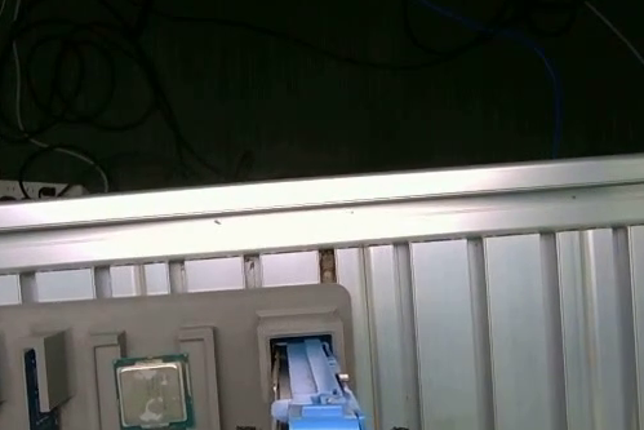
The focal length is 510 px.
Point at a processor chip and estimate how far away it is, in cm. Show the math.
Location: (151, 385)
Edge pixels: (150, 358), (157, 428)
Apparent span = √((157 - 150)² + (428 - 358)²) = 70 px
Actual span ≈ 3.5 cm
Depth = focal length · actual span / apparent span = 510 · 3.5 / 70 = 25.5 cm
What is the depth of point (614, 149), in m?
1.118
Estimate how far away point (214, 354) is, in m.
0.258
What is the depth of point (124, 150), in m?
1.103
